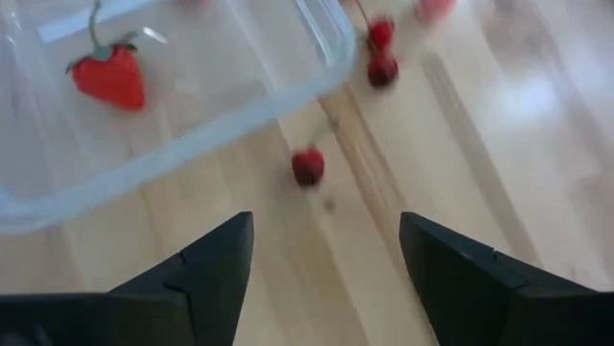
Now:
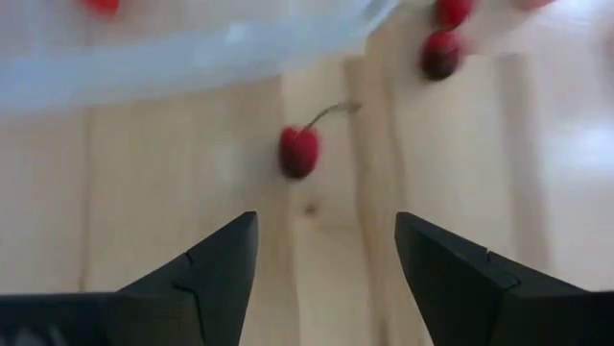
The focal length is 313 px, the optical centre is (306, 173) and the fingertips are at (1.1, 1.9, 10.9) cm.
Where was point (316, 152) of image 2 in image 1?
[323, 166]
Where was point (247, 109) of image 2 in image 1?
[259, 148]
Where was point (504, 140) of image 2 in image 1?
[445, 120]
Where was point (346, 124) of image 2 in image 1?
[336, 141]
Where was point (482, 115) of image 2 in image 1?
[423, 106]
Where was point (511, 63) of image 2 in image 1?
[431, 65]
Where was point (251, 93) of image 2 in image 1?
[258, 136]
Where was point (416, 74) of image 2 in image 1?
[369, 89]
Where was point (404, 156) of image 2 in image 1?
[382, 150]
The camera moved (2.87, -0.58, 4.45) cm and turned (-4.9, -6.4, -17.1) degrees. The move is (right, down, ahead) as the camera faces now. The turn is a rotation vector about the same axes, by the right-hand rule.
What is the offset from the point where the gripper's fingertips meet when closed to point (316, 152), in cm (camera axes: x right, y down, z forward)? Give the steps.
Same point in image 1: (323, 166)
Lens distortion: small
Corrected for the turn = (323, 166) rotated by (4.9, 6.4, 17.1) degrees = (363, 150)
Disparity in x = 363 − 316 = 47 px
Pixels from centre = 363 − 306 = 57 px
Depth = (focal length × move right − pixels from centre × move ahead) ÷ disparity = (313 × 2.87 − 57 × 4.45) ÷ 47 = (898.31 − 253.65) ÷ 47 = 644.66 ÷ 47 = 13.7 cm
Right of the camera = (x − centre x) × depth ÷ focal length = (316 − 306) × 13.7 ÷ 313 = 0.4 cm
Down from the camera = (y − centre y) × depth ÷ focal length = (152 − 173) × 13.7 ÷ 313 = -0.9 cm
Offset = (right, down, depth) − fingertips = (0.4, -0.9, 13.7) − (1.1, 1.9, 10.9) = (-0.7, -2.8, 2.8) cm
Between the fingers? no
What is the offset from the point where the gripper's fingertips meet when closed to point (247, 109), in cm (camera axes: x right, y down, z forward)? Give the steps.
Same point in image 1: (259, 148)
Lens distortion: small
Corrected for the turn = (259, 148) rotated by (4.9, 6.4, 17.1) degrees = (307, 114)
Disparity in x = 307 − 247 = 60 px
Pixels from centre = 307 − 306 = 1 px
Depth = (focal length × move right − pixels from centre × move ahead) ÷ disparity = (313 × 2.87 − 1 × 4.45) ÷ 60 = (898.31 − 4.45) ÷ 60 = 893.86 ÷ 60 = 14.9 cm
Right of the camera = (x − centre x) × depth ÷ focal length = (247 − 306) × 14.9 ÷ 313 = -2.8 cm
Down from the camera = (y − centre y) × depth ÷ focal length = (109 − 173) × 14.9 ÷ 313 = -3.0 cm
Offset = (right, down, depth) − fingertips = (-2.8, -3.0, 14.9) − (1.1, 1.9, 10.9) = (-3.9, -4.9, 4.0) cm
Between the fingers? no
